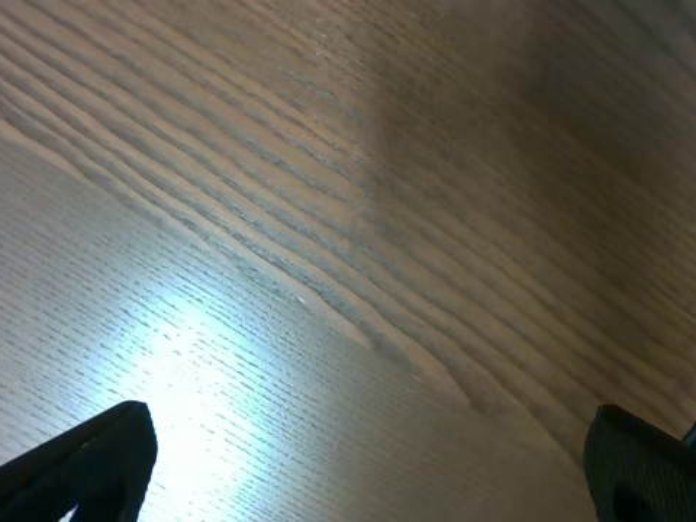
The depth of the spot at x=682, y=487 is 65 mm.
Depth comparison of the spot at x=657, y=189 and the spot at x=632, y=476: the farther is the spot at x=657, y=189.
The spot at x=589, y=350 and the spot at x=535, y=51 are 151 mm apart.
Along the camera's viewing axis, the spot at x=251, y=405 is 240 mm out.
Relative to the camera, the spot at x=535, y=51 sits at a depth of 217 mm.
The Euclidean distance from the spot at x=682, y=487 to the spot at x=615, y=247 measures 193 mm.
